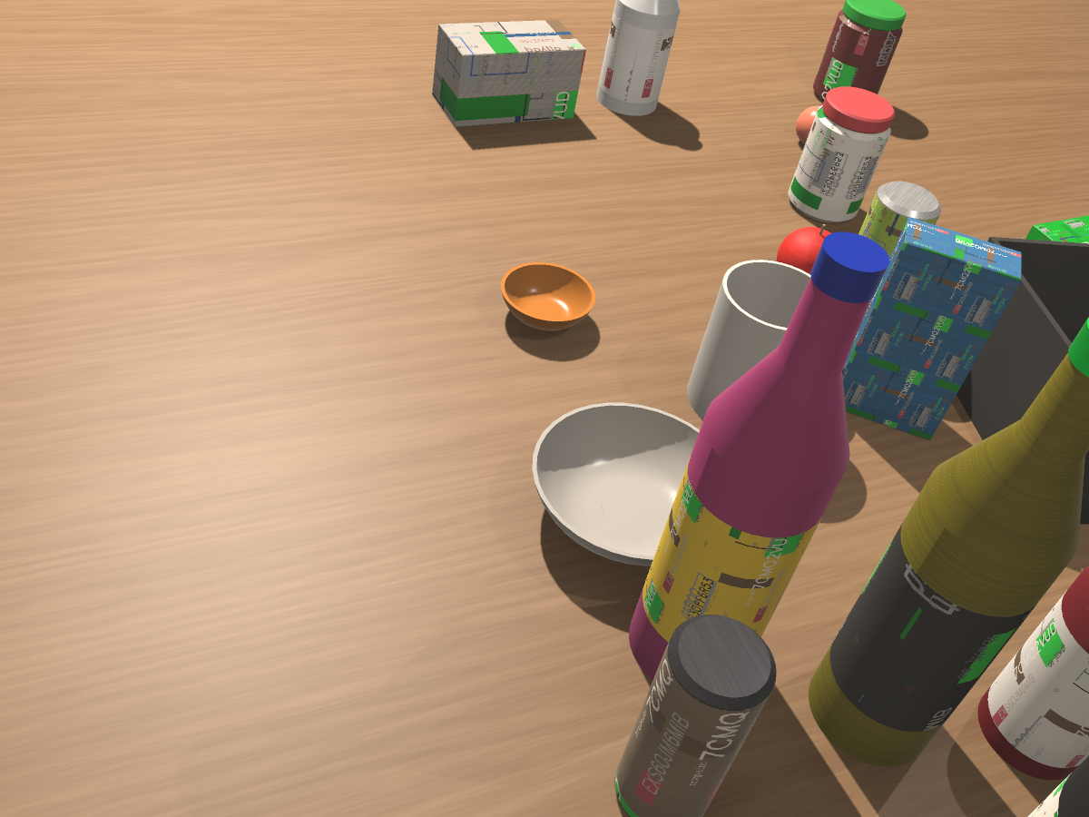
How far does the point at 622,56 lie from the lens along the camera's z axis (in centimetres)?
113.9

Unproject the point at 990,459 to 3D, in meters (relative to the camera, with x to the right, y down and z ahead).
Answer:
(0.212, 0.024, 0.510)

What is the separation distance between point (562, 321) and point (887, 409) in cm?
26.7

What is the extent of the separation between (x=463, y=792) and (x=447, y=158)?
0.656m

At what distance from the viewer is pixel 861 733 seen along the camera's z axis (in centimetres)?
62.1

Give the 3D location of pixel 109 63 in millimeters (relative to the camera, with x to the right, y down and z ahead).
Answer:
(-439, -348, 1085)

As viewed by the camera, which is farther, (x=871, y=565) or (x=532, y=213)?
(x=532, y=213)

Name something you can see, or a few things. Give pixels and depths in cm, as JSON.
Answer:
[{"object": "box", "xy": [927, 326], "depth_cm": 79.6}, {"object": "can", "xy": [694, 717], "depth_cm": 50.4}]

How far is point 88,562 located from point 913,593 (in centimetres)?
47.6

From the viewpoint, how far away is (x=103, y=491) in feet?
2.268

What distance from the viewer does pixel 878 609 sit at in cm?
57.9

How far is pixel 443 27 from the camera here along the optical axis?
1.084 metres

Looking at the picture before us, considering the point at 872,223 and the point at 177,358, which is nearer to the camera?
the point at 177,358

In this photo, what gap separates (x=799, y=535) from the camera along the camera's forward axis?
0.553m

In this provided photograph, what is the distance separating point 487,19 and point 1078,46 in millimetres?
876

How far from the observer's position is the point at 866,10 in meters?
1.203

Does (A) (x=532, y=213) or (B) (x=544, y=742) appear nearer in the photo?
(B) (x=544, y=742)

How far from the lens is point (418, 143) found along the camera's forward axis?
1.065 meters
